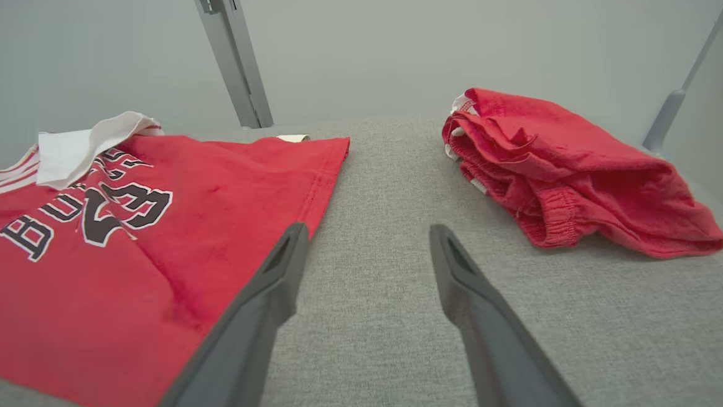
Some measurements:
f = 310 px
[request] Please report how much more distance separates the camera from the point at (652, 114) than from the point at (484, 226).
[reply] approx. 0.510 m
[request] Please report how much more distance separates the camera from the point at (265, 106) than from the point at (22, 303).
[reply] approx. 0.486 m
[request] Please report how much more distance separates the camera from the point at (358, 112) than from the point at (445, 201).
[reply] approx. 0.444 m
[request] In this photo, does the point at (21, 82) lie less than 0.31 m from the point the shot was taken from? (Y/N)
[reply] N
